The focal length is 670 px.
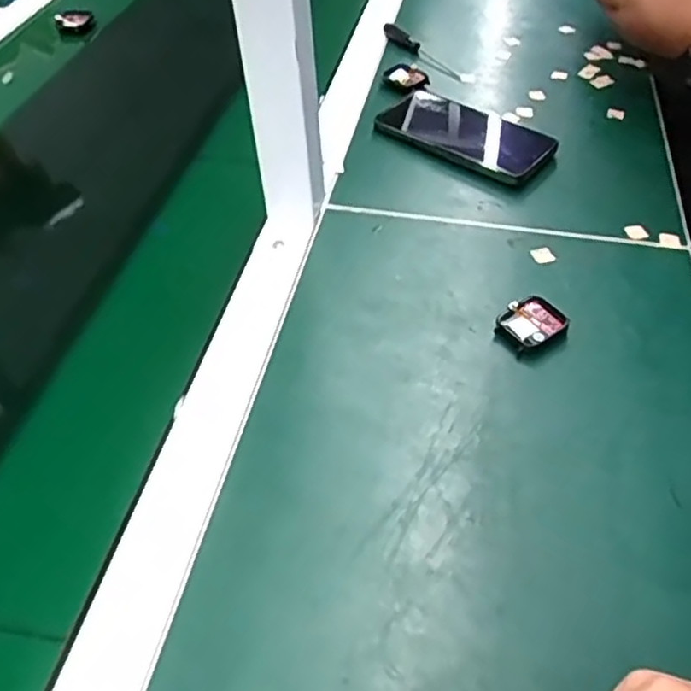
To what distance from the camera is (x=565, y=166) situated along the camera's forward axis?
0.59 meters

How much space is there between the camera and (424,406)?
42.9cm

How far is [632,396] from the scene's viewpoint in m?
0.43

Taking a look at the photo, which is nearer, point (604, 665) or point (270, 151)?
point (604, 665)

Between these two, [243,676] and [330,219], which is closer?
[243,676]

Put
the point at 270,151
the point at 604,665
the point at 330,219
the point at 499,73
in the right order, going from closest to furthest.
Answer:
the point at 604,665, the point at 270,151, the point at 330,219, the point at 499,73

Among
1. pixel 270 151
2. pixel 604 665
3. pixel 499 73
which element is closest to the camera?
pixel 604 665

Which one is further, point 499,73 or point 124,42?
point 124,42

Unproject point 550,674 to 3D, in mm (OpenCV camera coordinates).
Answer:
(100, 158, 330)

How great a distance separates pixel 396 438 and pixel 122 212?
1600 millimetres

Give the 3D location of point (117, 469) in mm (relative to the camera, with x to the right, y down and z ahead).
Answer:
(-144, 78, 441)

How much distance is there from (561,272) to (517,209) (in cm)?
8.3

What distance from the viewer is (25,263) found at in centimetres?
132.8

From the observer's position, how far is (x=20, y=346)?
1.39 metres

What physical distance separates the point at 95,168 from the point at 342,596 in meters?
1.65

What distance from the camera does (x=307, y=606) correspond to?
35.1cm

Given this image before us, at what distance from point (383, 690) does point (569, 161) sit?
463 millimetres

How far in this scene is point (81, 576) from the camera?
38.9cm

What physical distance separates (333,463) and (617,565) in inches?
6.56

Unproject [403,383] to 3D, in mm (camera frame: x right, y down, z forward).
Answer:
(39, 24, 442)

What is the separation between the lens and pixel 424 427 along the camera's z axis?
1.375 feet

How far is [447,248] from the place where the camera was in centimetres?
52.2

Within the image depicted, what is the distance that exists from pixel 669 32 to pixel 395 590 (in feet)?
1.86
